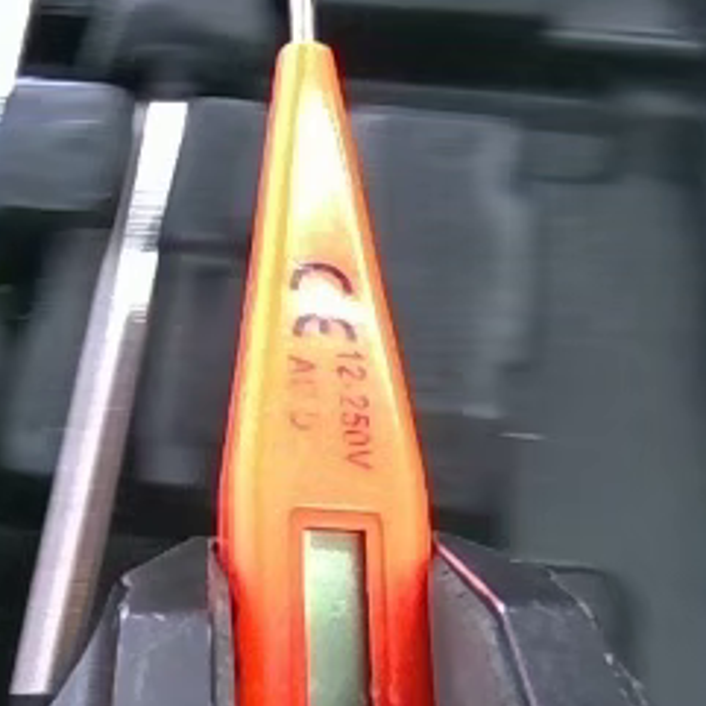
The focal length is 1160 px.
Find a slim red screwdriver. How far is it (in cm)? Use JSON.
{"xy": [323, 546], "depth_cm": 9.2}
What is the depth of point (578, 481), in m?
0.14
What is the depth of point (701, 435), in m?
0.14
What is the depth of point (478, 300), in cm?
13.0
